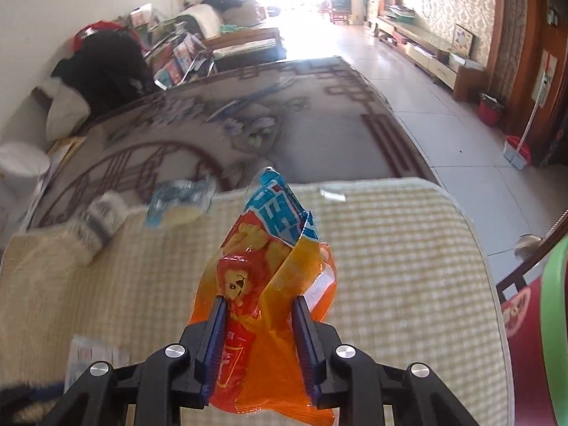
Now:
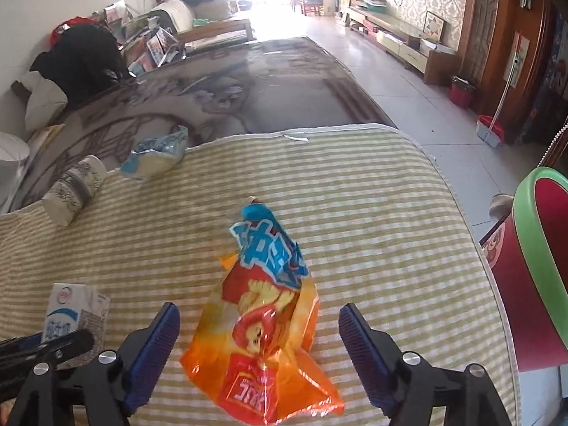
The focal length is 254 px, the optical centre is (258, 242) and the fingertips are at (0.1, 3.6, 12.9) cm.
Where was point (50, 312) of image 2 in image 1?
[73, 367]
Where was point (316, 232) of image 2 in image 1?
[346, 314]
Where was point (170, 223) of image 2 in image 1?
[194, 284]
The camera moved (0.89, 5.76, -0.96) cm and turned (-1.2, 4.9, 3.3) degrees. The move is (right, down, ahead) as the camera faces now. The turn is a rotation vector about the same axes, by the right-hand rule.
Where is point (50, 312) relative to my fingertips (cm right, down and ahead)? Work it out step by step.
In image 1: (73, 367)
Lens distortion: too large to triangulate
Depth: about 16.2 cm
Right of the camera: about -18.5 cm
Down from the camera: about 6.2 cm
Offset = (right, down, depth) - fingertips = (-18.5, 6.2, 16.2) - (0.1, 3.6, 12.9) = (-18.6, 2.6, 3.3) cm
Between the fingers? no
